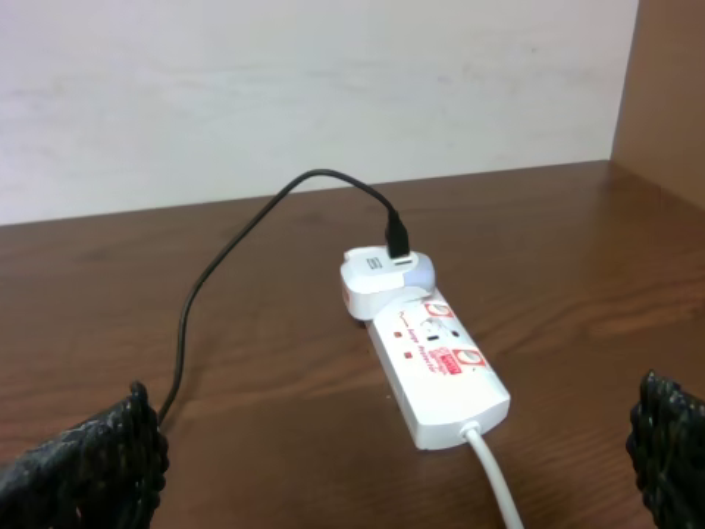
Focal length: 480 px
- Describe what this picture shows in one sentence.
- A white power strip with a white plug-in charger and a black cable attached lies on a dark brown wooden surface, with black gripper fingers visible at the edges.
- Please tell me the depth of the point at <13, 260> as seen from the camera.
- 0.496 m or so.
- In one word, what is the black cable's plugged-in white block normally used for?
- Charging
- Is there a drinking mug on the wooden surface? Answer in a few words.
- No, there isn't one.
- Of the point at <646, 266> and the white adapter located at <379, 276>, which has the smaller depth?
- The white adapter located at <379, 276>, by the look of it.
